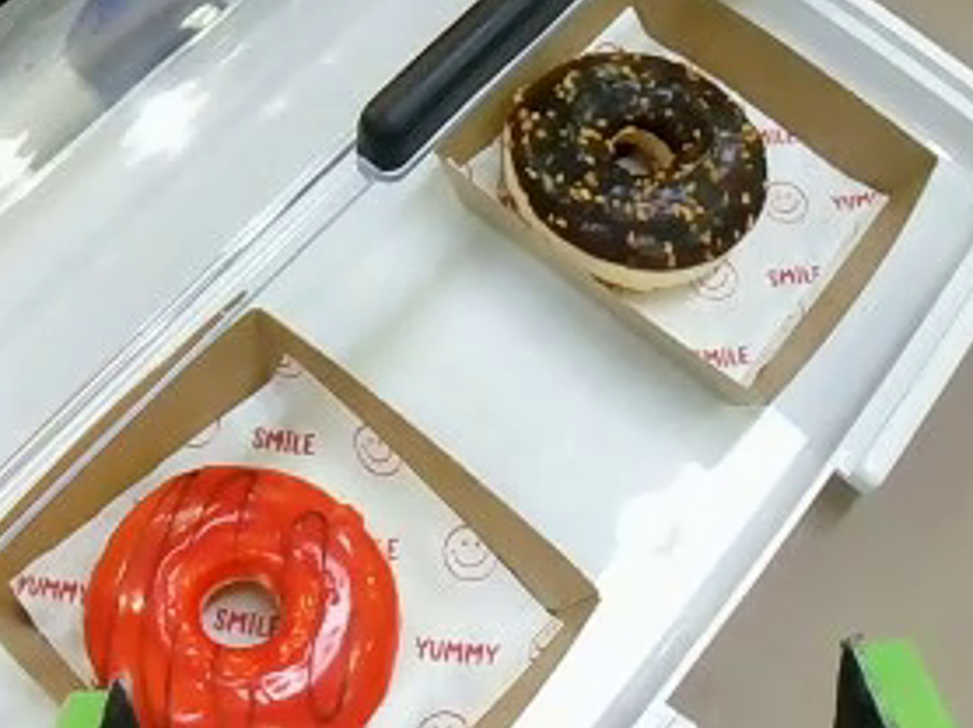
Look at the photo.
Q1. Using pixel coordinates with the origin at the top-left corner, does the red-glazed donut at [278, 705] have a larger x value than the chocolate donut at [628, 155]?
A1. No.

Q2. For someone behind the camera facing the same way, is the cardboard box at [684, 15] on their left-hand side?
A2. No.

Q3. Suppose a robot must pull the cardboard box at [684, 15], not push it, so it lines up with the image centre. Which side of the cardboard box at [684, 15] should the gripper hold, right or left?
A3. Left.

